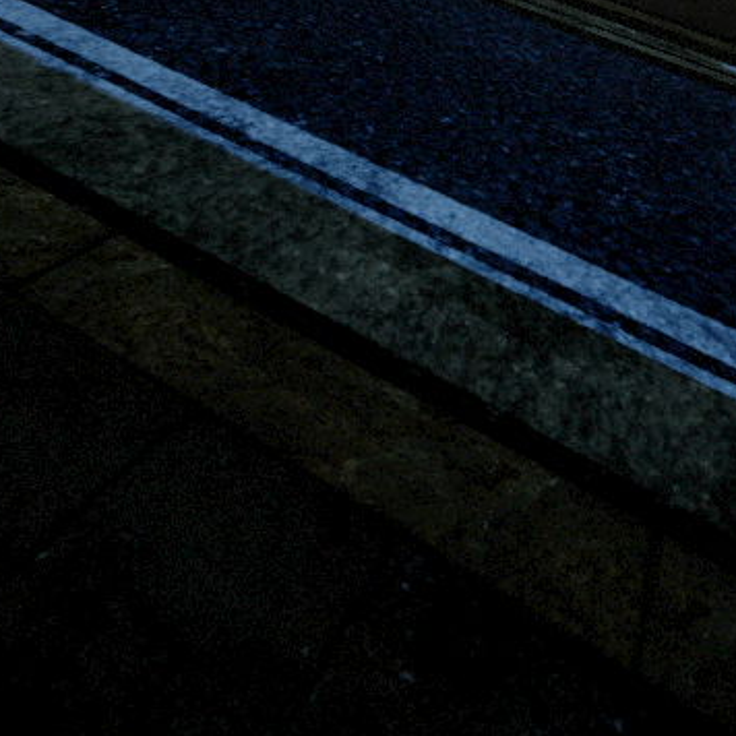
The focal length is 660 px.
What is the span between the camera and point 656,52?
392cm

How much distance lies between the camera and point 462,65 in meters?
2.89

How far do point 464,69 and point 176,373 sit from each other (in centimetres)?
228

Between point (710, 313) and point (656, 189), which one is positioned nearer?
point (710, 313)

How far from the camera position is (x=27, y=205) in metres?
1.44

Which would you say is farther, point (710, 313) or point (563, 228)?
point (563, 228)

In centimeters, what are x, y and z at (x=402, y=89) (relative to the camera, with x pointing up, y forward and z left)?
(111, 250, -13)

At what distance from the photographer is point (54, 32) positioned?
2.16 metres

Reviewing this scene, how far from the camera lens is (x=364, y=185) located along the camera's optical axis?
190 centimetres

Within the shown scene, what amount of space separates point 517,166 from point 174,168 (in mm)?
1176

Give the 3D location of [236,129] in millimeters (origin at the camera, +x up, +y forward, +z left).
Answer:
(745, 1961, 408)

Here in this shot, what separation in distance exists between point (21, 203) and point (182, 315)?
1.63 feet

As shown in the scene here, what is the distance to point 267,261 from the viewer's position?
1.58 metres

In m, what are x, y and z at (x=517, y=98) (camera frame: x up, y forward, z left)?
(1.18, 2.74, -0.65)

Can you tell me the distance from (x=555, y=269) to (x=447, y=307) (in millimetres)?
418

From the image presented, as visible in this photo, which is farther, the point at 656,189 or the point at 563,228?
the point at 656,189

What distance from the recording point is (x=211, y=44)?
2396mm

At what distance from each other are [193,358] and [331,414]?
0.92ft

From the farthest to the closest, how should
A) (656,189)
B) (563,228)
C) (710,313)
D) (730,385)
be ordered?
(656,189), (563,228), (710,313), (730,385)

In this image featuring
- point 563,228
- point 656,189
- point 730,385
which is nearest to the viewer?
point 730,385

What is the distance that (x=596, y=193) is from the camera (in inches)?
87.7

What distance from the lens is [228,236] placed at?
1.61 m

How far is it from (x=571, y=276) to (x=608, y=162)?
914mm
